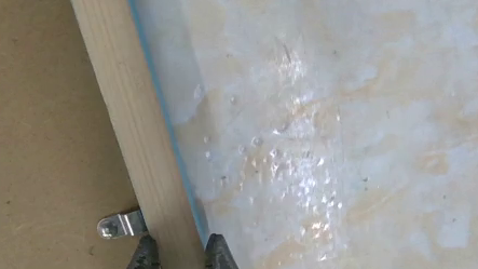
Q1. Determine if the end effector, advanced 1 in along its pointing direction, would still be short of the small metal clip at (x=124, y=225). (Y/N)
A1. N.

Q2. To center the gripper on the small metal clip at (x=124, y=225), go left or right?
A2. left

